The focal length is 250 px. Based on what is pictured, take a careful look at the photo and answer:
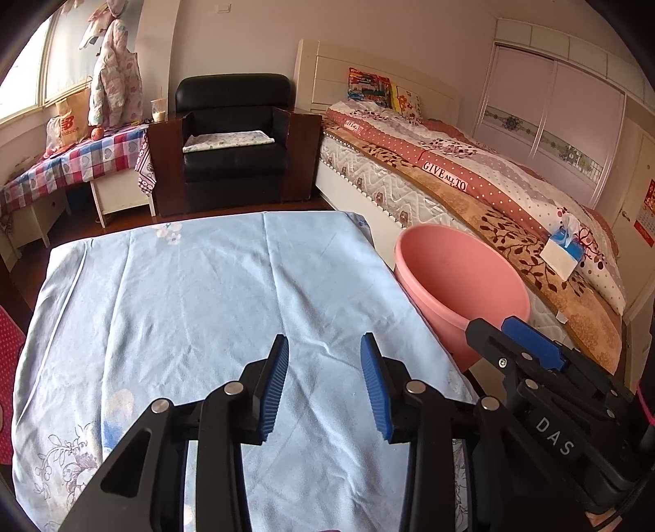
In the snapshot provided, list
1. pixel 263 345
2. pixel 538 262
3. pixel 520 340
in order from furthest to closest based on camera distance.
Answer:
1. pixel 538 262
2. pixel 263 345
3. pixel 520 340

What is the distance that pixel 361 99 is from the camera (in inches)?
60.93

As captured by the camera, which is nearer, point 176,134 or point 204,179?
point 176,134

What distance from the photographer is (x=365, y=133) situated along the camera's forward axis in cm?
100.7

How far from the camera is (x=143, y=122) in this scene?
981 mm

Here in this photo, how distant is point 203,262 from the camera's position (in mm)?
294

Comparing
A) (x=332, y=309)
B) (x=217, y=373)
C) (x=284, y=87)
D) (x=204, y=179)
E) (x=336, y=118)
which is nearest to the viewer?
(x=217, y=373)

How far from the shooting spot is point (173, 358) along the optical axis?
0.648ft

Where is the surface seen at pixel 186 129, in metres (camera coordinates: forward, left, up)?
(1.015, 0.736, 0.789)

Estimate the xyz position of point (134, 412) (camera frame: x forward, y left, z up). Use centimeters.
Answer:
(14.8, 16.6, -11.6)

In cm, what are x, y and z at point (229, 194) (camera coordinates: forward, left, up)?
(124.2, 52.4, 45.4)

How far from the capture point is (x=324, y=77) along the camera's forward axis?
4.717 feet

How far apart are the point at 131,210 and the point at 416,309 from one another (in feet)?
5.478

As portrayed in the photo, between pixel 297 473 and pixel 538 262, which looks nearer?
pixel 297 473

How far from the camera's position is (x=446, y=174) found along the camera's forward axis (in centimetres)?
68.9

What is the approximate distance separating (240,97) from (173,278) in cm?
163.5

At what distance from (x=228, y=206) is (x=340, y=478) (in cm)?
138.3

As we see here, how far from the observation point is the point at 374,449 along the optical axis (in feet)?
0.544

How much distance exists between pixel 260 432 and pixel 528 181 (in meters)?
0.932

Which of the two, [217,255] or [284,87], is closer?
[217,255]

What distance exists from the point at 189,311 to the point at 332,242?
0.699ft

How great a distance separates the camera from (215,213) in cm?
126.3

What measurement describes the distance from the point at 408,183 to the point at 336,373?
2.470 ft
